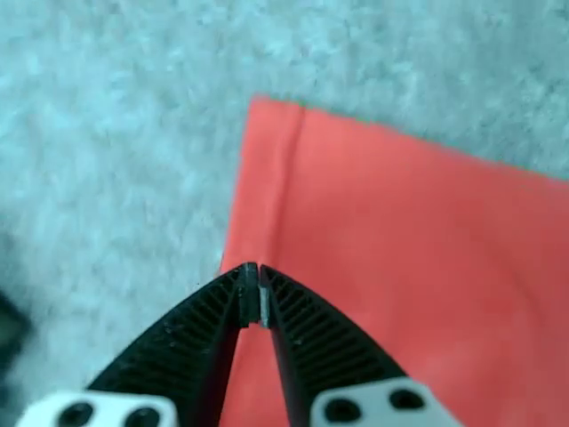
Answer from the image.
closest to cam between the spot at <87, 237> and the spot at <129, 376>? Answer in a sentence.
Answer: Of the spot at <87, 237> and the spot at <129, 376>, nearest the camera position is the spot at <129, 376>.
distance camera the spot at <133, 56>
Answer in a sentence.
Answer: Seen from the camera, the spot at <133, 56> lies at a depth of 139 millimetres.
What's the camera's distance to the spot at <14, 302>? Answer in a sentence.
Answer: The distance from the camera to the spot at <14, 302> is 154 millimetres.
